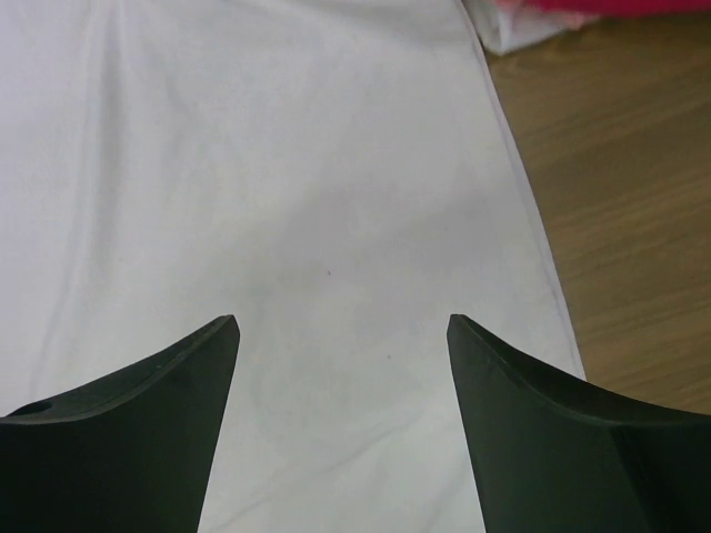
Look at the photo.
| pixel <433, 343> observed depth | 27.4cm |
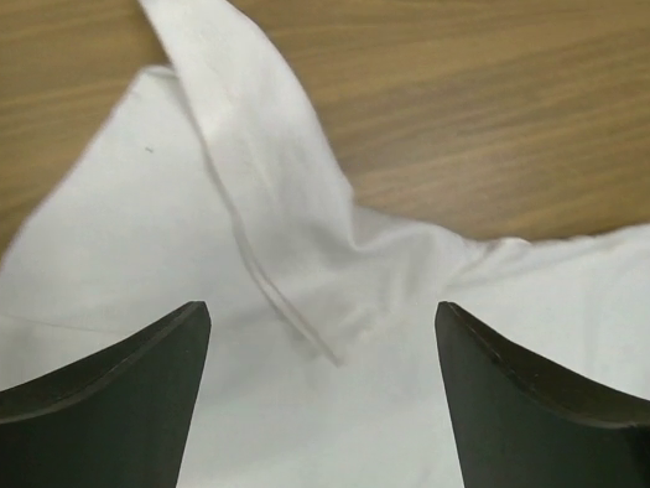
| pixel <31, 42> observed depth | 20.2cm |
